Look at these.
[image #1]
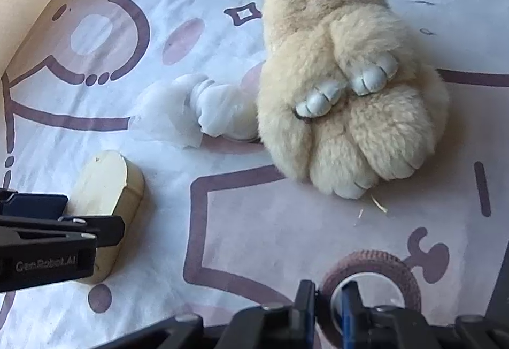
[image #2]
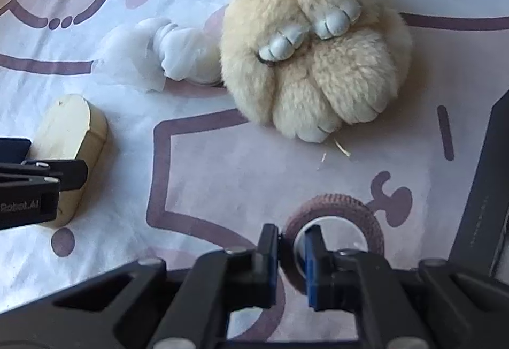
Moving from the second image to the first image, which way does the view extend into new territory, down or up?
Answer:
up
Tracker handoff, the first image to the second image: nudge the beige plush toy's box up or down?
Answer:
up
